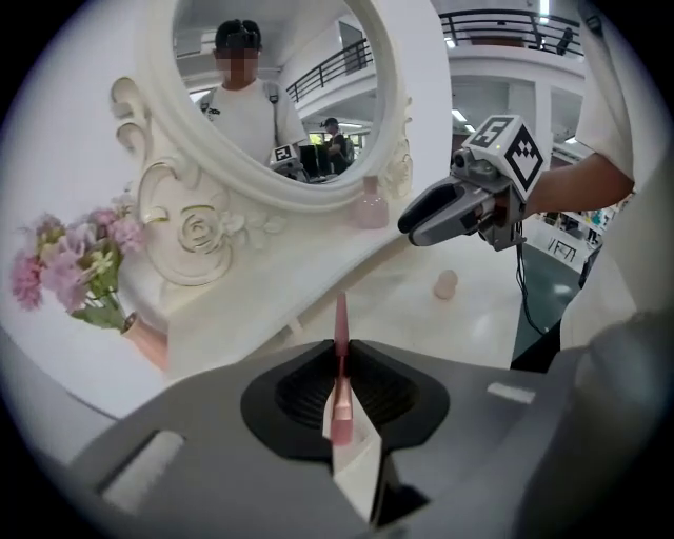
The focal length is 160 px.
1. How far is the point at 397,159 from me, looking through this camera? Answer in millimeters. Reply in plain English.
Along the camera's viewing axis, the point at 397,159 is 378 millimeters out.
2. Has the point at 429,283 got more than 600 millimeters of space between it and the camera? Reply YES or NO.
NO.
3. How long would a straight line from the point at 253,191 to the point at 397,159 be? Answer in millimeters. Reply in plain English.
The point at 253,191 and the point at 397,159 sit about 388 millimeters from each other.
